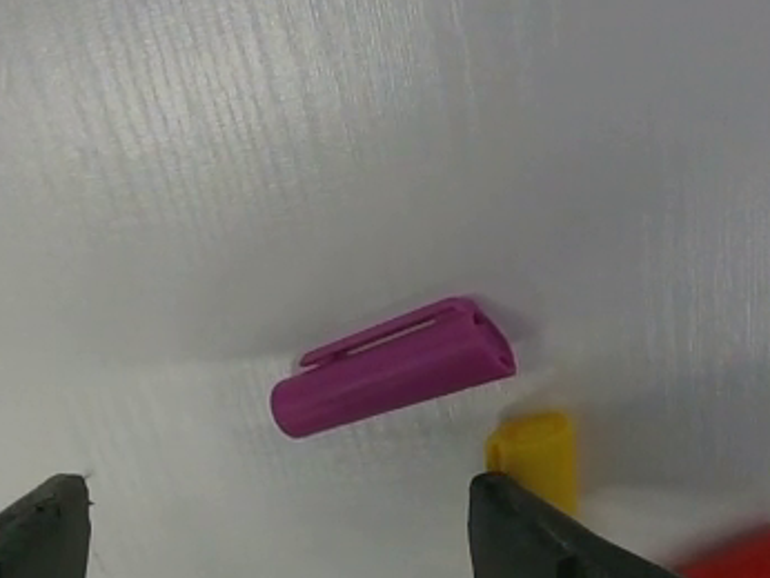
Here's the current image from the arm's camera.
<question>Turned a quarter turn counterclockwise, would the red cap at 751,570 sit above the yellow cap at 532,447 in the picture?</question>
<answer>yes</answer>
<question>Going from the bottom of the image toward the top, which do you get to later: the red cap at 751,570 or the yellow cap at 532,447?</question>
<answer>the yellow cap</answer>
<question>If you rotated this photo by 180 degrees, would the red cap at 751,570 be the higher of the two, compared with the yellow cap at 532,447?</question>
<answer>yes</answer>
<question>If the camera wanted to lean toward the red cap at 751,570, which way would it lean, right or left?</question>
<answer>right</answer>
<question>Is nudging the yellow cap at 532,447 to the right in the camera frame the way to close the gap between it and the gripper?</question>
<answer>no</answer>
